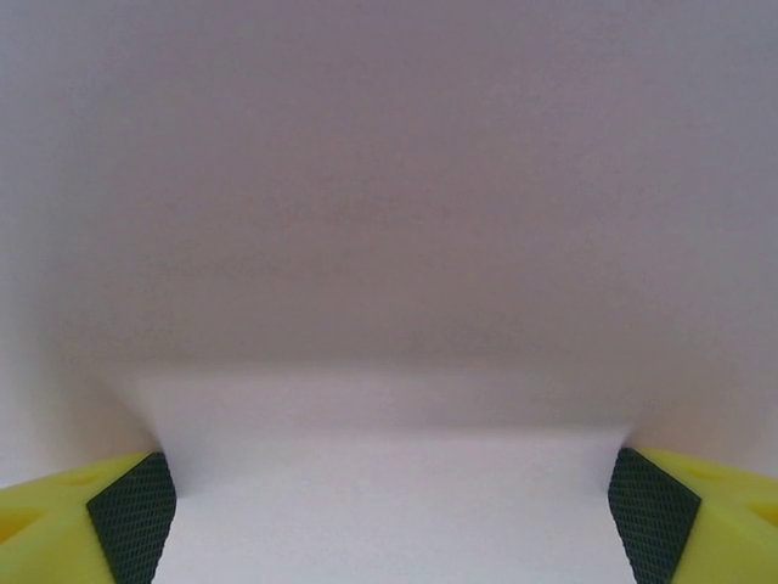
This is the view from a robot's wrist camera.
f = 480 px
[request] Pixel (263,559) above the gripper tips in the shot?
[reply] No
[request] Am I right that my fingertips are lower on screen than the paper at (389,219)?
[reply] Yes
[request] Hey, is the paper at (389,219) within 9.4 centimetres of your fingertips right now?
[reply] Yes
